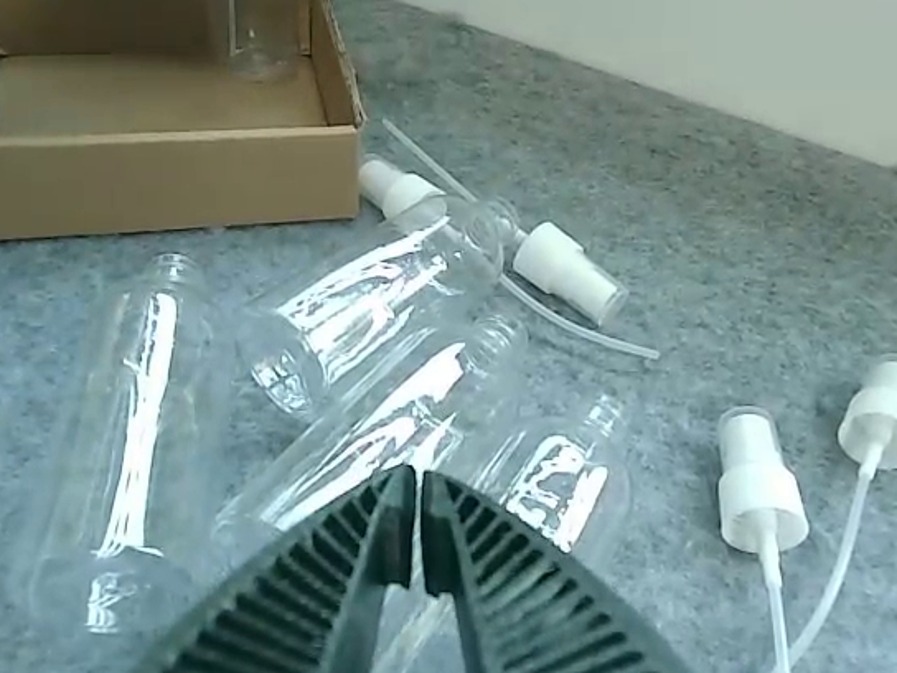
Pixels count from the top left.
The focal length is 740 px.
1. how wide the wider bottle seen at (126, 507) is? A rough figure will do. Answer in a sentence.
The real-world width of the wider bottle seen at (126, 507) is close to 2 in.
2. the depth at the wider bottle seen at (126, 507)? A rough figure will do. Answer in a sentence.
From where the picture was taken, the wider bottle seen at (126, 507) is about 8 in away.
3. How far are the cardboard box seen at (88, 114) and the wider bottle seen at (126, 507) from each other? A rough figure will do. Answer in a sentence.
Measured in 3D, the distance from the cardboard box seen at (88, 114) to the wider bottle seen at (126, 507) is 8 in.
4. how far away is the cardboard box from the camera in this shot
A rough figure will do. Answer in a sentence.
The distance from the camera to the cardboard box comes out to 13 in.
